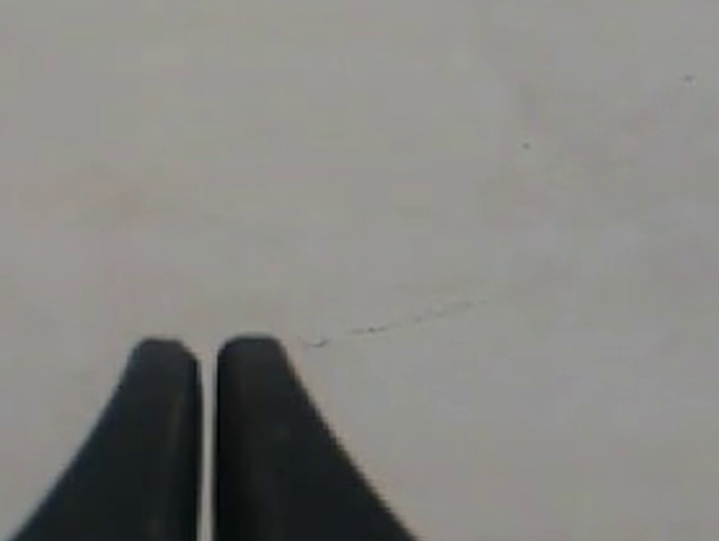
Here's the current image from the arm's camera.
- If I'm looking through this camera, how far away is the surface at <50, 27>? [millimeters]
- approx. 460 mm
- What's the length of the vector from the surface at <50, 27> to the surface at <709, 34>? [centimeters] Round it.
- approx. 24 cm
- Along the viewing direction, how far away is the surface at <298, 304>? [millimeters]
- approx. 368 mm
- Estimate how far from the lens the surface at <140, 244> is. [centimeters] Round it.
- approx. 38 cm
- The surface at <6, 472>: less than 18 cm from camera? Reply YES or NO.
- NO
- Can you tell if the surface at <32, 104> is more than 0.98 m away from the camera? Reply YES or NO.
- NO
